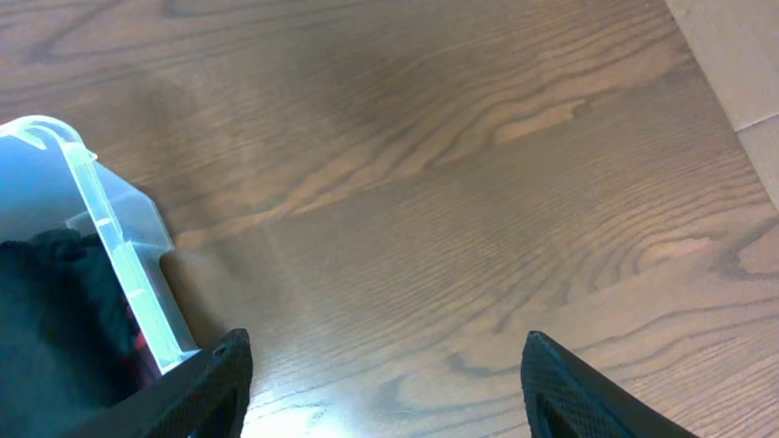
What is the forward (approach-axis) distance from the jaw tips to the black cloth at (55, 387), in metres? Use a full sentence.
Only counting the approach direction, the black cloth at (55, 387) is forward of the fingertip plane by 0.109 metres.
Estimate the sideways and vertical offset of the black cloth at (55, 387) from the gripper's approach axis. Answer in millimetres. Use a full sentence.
Move the gripper 212 millimetres to the left and 132 millimetres down.
